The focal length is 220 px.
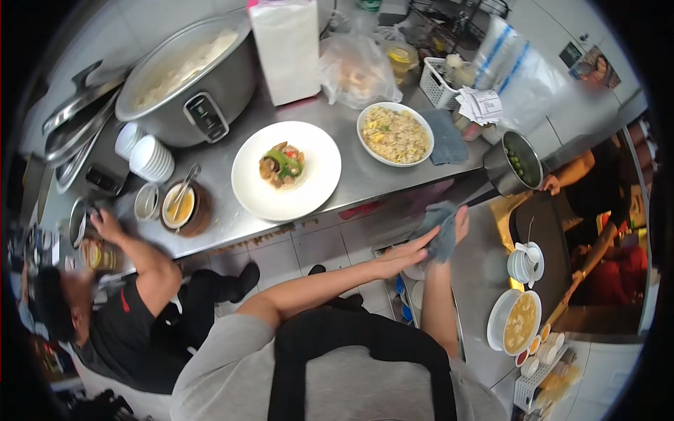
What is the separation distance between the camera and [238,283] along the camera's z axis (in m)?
1.030

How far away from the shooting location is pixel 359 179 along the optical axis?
559 millimetres

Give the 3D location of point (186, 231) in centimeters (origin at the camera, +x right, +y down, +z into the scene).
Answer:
(-36.6, 3.0, 43.0)

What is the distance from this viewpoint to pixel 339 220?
50.56 inches

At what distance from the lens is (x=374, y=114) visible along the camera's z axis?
0.522 meters

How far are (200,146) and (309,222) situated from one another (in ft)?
2.768

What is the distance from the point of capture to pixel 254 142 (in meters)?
0.488

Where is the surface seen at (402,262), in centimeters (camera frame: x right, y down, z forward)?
(10.4, 7.0, 32.9)

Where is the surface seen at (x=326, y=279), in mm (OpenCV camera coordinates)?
(-19, 102, 351)

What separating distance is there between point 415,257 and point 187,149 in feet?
2.238

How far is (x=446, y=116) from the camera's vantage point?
557 mm

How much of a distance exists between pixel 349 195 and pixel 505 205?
0.490 meters

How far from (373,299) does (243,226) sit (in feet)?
2.931

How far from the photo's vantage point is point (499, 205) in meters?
0.517

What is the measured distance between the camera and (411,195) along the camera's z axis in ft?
2.780

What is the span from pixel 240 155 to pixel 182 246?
0.286 m

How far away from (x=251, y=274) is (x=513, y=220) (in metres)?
1.299

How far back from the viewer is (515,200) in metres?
0.518
